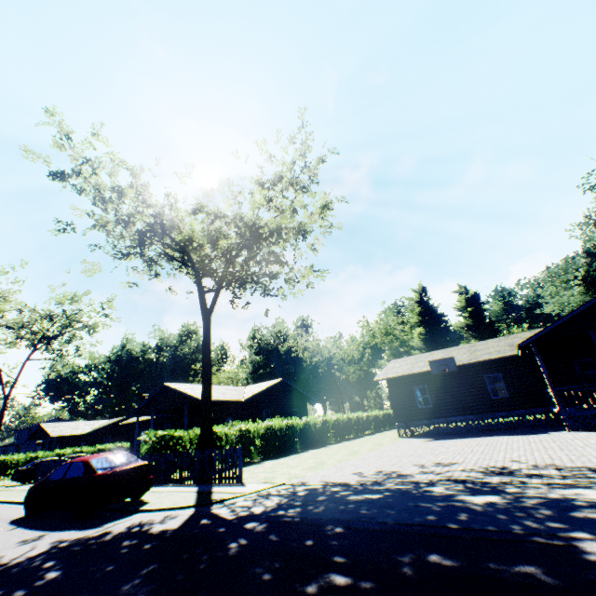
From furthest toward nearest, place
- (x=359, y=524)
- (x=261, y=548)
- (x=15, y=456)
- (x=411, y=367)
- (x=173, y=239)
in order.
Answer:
1. (x=15, y=456)
2. (x=411, y=367)
3. (x=173, y=239)
4. (x=359, y=524)
5. (x=261, y=548)

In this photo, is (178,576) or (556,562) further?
(178,576)

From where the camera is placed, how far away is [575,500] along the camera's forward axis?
5152 millimetres

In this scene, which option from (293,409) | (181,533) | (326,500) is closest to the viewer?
(181,533)

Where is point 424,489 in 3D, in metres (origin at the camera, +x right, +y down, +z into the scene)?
(3.07, 4.65, 7.24)

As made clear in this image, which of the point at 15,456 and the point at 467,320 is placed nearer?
the point at 15,456

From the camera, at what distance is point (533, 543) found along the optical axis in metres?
3.92

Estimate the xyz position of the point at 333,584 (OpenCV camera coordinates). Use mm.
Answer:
(428, 3418, 3557)

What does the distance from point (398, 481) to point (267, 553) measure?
5250mm

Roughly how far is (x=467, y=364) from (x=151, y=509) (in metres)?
20.3

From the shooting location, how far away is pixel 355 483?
29.3ft

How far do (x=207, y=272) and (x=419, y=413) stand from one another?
61.6ft

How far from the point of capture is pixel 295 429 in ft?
79.6

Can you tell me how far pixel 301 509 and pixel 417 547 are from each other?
3218 mm

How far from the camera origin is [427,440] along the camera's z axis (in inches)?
730

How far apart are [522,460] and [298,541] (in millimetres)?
8347

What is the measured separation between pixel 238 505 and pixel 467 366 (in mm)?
19838

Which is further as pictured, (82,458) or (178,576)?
(82,458)

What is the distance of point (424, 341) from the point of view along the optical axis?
177ft

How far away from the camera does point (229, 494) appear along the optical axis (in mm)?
9008

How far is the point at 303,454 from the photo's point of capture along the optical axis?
19.3 metres

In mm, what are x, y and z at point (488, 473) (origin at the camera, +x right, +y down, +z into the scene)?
(5227, 4818, 8180)

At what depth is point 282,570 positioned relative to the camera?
4.05 m
